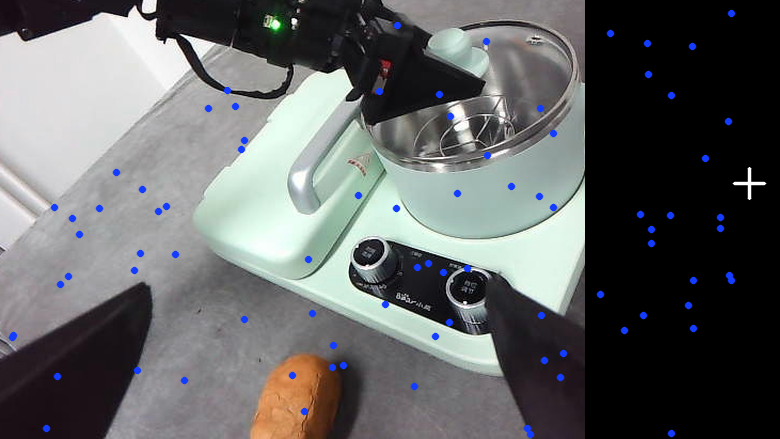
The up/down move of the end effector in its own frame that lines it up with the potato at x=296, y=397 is 21.1 cm down.
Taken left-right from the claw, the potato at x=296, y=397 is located 1.7 cm left.
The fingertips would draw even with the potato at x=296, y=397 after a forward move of 17.5 cm.
